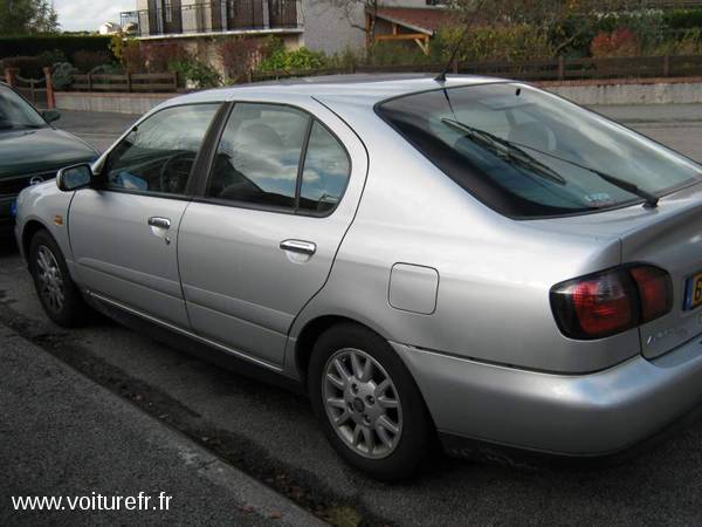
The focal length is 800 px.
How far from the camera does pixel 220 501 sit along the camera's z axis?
3.10 meters

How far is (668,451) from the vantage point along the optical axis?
3.43 meters

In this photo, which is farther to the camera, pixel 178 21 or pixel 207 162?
pixel 178 21

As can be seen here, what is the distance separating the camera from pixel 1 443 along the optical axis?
3670 millimetres

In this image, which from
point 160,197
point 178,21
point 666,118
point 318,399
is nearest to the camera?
point 318,399

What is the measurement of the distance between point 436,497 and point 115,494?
1.29m

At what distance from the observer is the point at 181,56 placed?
92.4 ft

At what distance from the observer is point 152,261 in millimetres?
4160

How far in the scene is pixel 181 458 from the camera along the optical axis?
136 inches

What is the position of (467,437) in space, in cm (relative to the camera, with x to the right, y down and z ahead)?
(42, 62, 284)

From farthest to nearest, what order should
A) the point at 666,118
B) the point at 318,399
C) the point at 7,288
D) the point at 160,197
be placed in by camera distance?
the point at 666,118 → the point at 7,288 → the point at 160,197 → the point at 318,399

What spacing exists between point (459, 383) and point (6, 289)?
4932mm

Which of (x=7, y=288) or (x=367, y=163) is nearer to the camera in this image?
(x=367, y=163)

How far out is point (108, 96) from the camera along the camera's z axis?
27828mm

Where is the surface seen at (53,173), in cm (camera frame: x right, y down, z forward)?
(-281, -84, 751)

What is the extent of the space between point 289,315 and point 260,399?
100cm

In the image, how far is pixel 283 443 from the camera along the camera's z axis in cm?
371

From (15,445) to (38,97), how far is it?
99.4 ft

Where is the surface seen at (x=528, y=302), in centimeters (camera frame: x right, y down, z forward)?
(58, 13, 258)

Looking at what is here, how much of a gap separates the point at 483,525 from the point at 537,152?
1490 mm

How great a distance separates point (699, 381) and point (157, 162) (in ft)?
9.58

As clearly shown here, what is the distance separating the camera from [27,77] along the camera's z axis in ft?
114

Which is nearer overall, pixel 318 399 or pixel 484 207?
pixel 484 207
